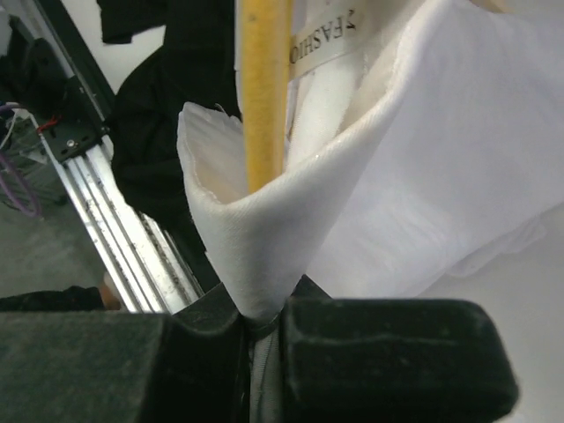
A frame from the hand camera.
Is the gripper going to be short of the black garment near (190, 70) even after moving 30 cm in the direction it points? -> Yes
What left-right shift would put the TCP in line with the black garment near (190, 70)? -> 12.9 cm left
